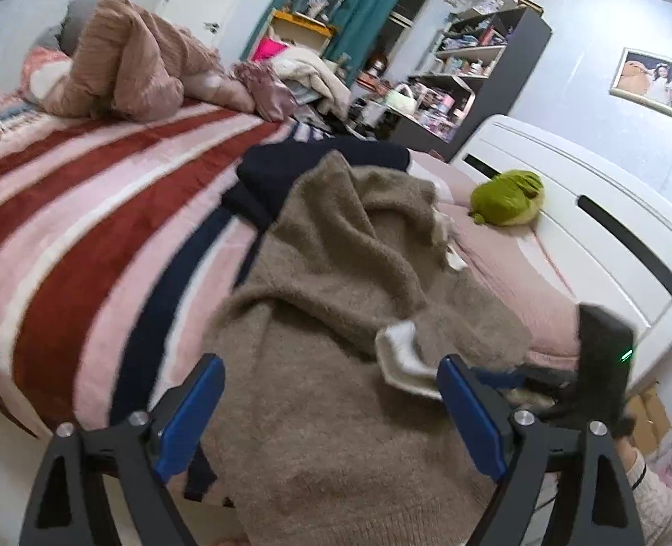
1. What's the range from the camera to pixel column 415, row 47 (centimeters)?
242.8 centimeters
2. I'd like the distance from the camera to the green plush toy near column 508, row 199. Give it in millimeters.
814 millimeters
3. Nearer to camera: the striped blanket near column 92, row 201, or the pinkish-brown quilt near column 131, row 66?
the striped blanket
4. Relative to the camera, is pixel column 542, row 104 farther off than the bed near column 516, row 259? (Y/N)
Y
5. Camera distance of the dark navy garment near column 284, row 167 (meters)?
0.416 meters
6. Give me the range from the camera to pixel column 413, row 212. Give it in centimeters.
37.8 centimeters
